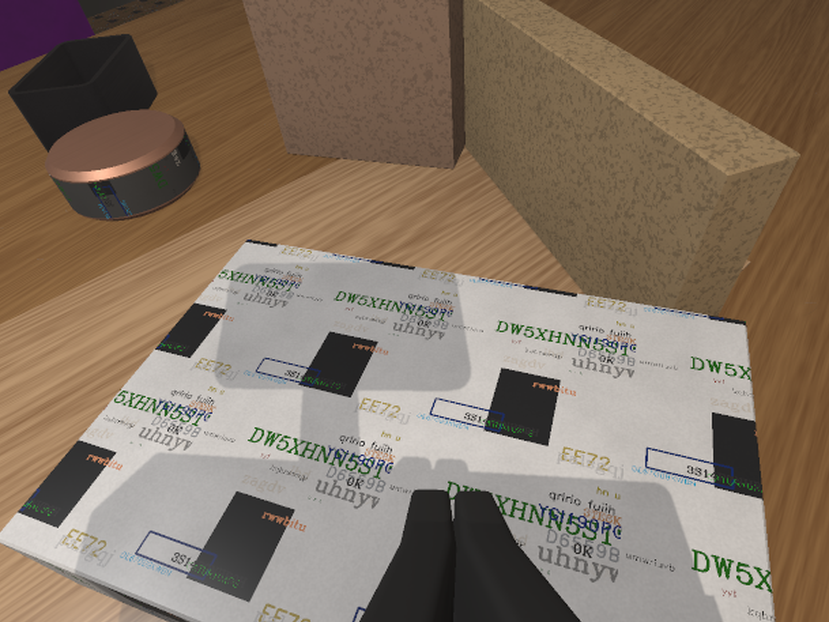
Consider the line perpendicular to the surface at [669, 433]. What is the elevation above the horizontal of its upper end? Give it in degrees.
90
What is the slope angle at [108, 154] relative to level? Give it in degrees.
0
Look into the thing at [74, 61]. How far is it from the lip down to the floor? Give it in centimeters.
4.3
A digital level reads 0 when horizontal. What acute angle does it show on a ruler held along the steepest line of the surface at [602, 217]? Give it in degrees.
90
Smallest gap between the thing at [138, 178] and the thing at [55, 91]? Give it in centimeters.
2.5
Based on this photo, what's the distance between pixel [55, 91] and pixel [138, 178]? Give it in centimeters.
12.2
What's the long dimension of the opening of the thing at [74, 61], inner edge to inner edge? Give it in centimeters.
9.4
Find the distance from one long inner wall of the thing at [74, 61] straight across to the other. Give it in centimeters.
5.3
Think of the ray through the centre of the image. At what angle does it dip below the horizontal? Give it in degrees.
46
